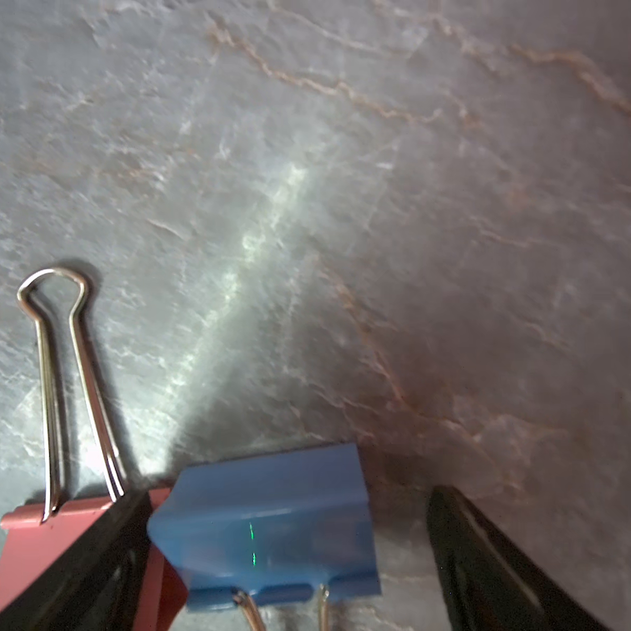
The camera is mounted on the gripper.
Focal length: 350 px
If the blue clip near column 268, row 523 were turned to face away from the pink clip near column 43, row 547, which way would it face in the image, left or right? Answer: right
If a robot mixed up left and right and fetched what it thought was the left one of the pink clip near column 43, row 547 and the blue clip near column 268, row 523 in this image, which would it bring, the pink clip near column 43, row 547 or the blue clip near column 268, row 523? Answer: the blue clip
